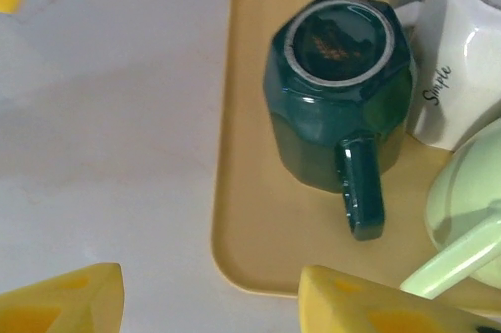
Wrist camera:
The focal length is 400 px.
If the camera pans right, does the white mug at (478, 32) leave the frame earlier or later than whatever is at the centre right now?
Later.
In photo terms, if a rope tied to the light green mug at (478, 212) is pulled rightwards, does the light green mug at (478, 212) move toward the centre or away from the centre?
Away from the centre.
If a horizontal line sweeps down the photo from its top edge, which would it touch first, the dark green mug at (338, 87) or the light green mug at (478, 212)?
The dark green mug.
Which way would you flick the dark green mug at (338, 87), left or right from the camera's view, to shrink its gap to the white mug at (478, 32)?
Right.
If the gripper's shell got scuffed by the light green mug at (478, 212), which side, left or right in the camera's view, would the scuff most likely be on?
Right.
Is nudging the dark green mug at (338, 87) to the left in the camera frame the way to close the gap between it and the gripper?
Yes.
